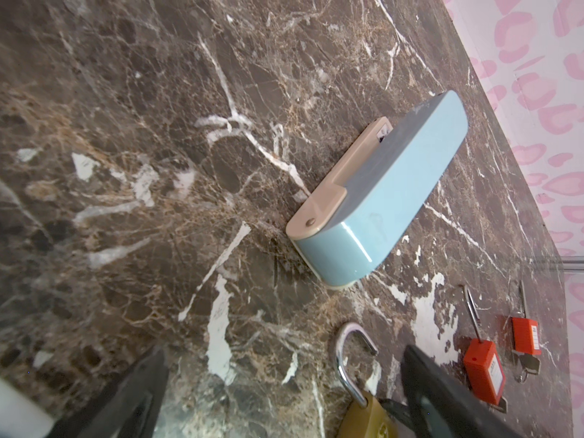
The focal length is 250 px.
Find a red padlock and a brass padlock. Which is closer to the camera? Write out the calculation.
Red padlock: at (481, 359), depth ≈ 25.7 cm
Brass padlock: at (367, 422), depth ≈ 15.5 cm
Compare the depths: 15.5 < 25.7
Answer: brass padlock
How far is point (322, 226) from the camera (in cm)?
12.4
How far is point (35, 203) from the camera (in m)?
0.091
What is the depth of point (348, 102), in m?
0.207
